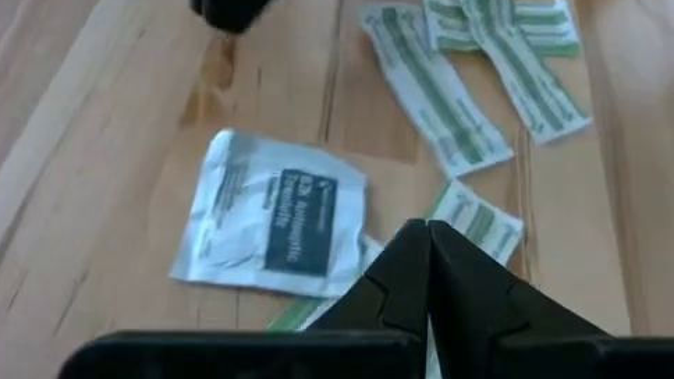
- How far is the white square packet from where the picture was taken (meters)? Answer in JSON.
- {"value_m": 0.152}
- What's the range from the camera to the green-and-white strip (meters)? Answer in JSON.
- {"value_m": 0.172}
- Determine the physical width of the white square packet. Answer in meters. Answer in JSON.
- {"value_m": 0.056}
